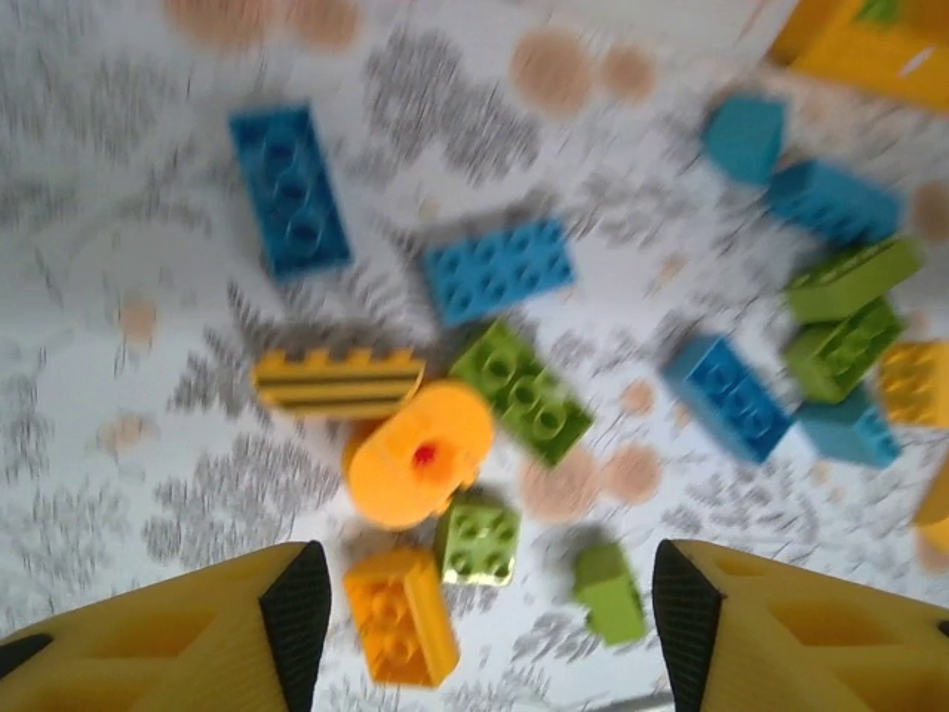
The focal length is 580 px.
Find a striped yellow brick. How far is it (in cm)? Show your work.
Position in the image: (335, 381)
Edge pixels: (254, 384), (418, 384)
Size in the image = 418 - 254 = 164 px
Actual size: about 5.9 cm
Distance = focal length * actual size / size in the image = 580 * 5.9 / 164 = 20.9 cm
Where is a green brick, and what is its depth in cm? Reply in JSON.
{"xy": [521, 393], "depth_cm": 24.9}
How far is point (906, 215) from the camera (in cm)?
34.4
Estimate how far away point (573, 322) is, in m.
0.277
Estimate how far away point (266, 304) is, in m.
0.235
